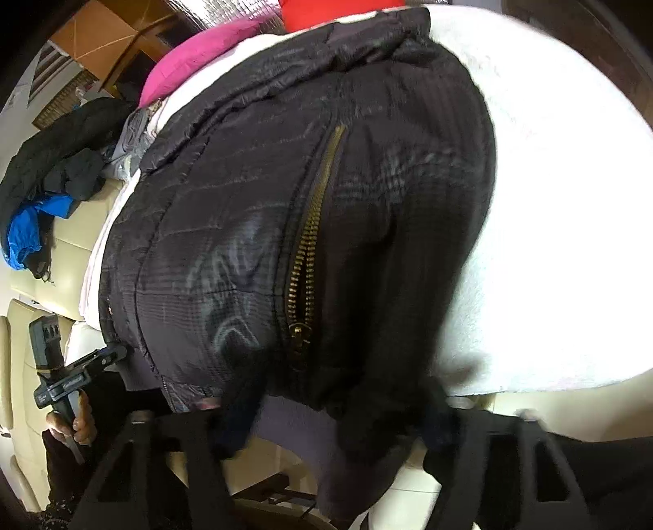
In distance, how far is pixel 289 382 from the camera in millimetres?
107

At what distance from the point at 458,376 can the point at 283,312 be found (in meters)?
0.083

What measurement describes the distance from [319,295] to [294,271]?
0.56 inches

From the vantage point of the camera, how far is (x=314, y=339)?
10.2 centimetres

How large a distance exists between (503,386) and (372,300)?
7.6 cm

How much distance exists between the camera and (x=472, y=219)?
88 millimetres

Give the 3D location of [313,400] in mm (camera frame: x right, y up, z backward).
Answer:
(-7, -50, -103)

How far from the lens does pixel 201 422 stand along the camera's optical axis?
0.061 metres

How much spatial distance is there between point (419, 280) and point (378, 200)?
0.037 meters

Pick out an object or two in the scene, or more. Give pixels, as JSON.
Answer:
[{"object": "blanket", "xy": [563, 228]}, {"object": "pink cushion", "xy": [196, 56]}, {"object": "knit hem", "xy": [297, 424]}, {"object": "jacket", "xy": [244, 228]}]

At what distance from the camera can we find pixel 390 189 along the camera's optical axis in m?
0.099

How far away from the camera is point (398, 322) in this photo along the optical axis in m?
0.090

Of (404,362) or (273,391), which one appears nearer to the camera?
(404,362)

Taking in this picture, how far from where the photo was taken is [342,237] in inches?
3.89

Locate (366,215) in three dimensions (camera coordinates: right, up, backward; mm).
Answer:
(14, 29, -98)

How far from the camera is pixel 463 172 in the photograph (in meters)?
0.088
